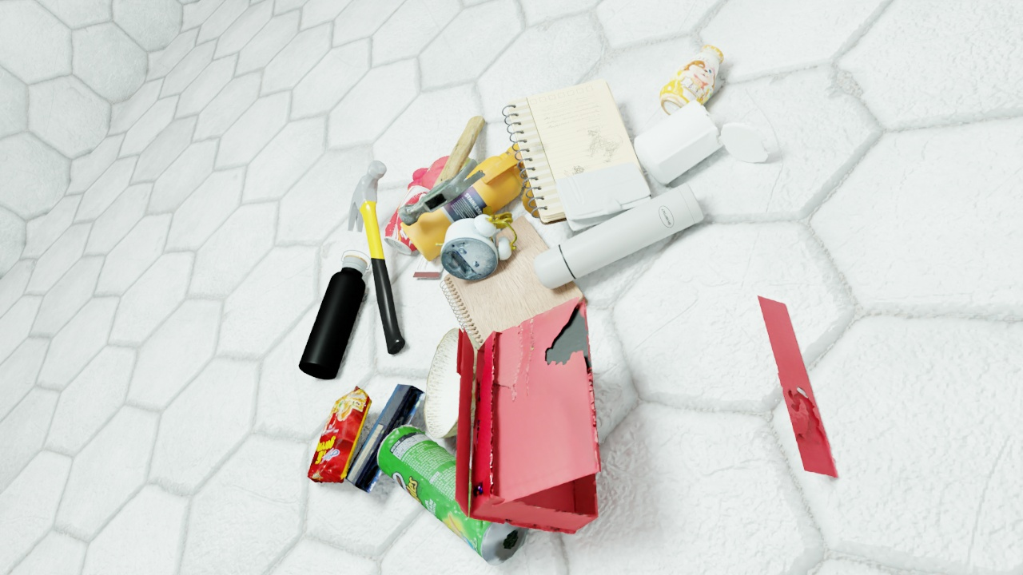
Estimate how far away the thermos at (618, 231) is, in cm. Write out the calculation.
Edge pixels: (537, 276), (696, 201)
True span across the view ≈ 23.0 cm
Apparent span = √((696 − 537)² + (276 − 201)²) = 176 px
Focal length ≈ 730 px
Distance = focal length × true span / apparent span = 730 × 23.0 / 176 = 95.4 cm
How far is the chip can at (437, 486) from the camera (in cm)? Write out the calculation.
Edge pixels: (386, 436), (517, 549)
True span across the view ≈ 20.8 cm
Apparent span = √((517 − 386)² + (549 − 436)²) = 173 px
Distance = focal length × true span / apparent span = 730 × 20.8 / 173 = 87.8 cm
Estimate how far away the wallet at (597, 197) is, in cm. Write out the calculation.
Edge pixels: (562, 207), (645, 180)
True span across the view ≈ 11.6 cm
Apparent span = √((645 − 562)² + (207 − 180)²) = 87 px
Distance = focal length × true span / apparent span = 730 × 11.6 / 87 = 97.3 cm
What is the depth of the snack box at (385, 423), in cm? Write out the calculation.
Edge pixels: (418, 388), (358, 488)
True span across the view ≈ 15.9 cm
Apparent span = √((418 − 358)² + (488 − 388)²) = 117 px
Distance = focal length × true span / apparent span = 730 × 15.9 / 117 = 99.2 cm
